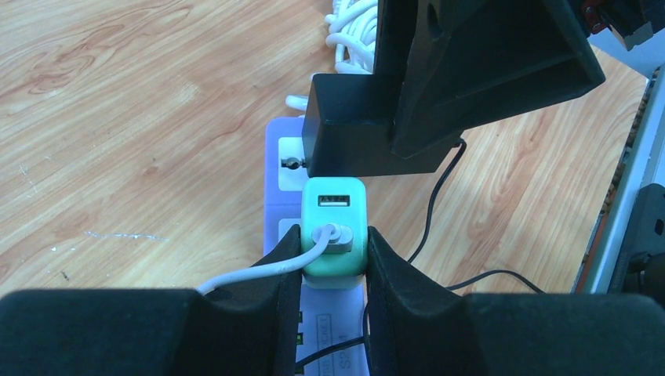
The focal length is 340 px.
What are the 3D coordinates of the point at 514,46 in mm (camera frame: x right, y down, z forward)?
(56, -46, 107)

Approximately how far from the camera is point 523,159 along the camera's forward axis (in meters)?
0.274

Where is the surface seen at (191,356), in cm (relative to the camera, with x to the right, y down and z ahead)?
(-1.7, 1.9, 3.9)

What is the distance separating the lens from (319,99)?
143 millimetres

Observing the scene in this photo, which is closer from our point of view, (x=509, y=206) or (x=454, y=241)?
(x=454, y=241)

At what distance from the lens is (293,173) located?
0.602 ft

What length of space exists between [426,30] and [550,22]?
38mm

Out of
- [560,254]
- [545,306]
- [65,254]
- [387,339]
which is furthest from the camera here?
[560,254]

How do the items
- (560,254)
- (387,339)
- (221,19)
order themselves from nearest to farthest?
(387,339) < (560,254) < (221,19)

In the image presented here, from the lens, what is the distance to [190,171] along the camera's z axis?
0.706 ft

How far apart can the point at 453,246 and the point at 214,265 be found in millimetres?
152

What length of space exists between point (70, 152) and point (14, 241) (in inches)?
2.30

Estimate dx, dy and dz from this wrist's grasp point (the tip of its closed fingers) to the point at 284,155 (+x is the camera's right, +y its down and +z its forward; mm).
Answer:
(-29, -38, 38)

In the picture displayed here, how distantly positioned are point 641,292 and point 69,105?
39.6cm

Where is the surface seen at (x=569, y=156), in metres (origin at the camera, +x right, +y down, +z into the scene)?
(0.197, -0.030, 0.286)

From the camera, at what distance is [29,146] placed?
0.203 meters

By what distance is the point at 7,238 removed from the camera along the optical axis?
179mm

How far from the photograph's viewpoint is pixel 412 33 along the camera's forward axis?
141 mm

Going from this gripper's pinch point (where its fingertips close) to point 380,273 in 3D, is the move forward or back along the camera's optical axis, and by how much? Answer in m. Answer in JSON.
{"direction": "back", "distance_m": 0.056}

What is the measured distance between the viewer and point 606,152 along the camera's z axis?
0.974 feet

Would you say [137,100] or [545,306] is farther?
[137,100]

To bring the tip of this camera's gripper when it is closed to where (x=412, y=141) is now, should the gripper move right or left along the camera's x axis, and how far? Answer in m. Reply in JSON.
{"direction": "right", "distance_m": 0.033}

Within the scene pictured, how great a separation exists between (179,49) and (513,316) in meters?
0.291

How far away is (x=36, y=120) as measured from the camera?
0.211m

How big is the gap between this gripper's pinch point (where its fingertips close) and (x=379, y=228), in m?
0.078

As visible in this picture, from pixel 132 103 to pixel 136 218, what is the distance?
87mm

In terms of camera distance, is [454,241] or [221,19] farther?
[221,19]
